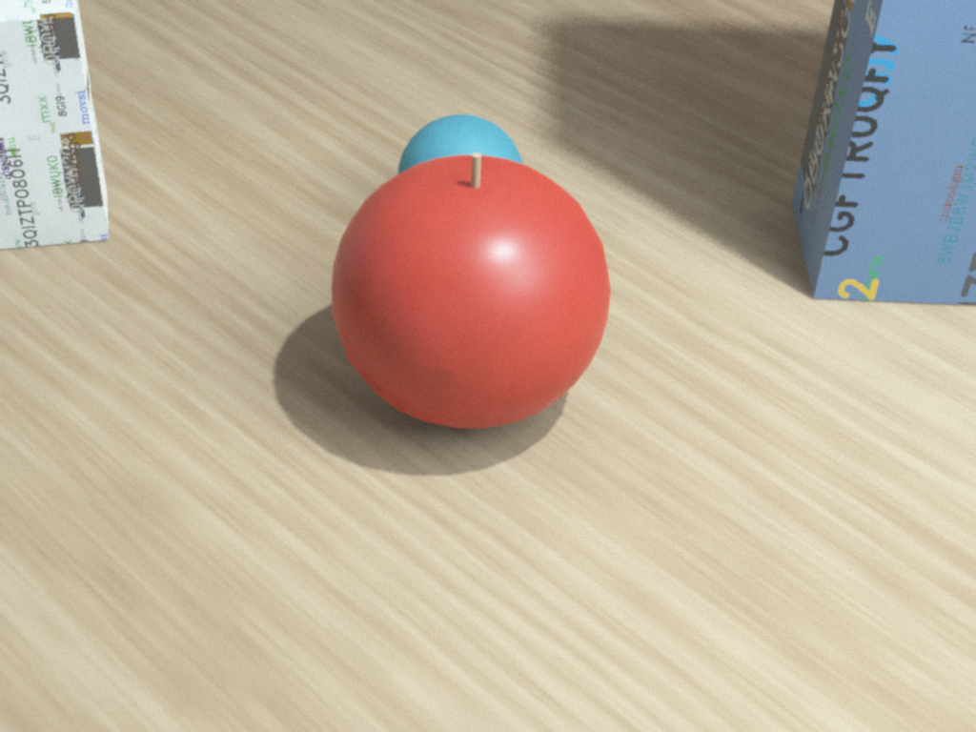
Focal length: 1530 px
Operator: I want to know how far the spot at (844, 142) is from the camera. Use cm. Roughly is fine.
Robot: 47
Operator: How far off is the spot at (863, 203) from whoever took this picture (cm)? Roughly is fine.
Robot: 48
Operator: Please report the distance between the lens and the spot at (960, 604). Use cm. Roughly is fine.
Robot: 41
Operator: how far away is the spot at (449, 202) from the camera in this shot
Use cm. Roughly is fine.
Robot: 41
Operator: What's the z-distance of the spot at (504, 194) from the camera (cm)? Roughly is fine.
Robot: 42
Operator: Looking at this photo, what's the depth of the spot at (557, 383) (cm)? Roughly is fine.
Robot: 43
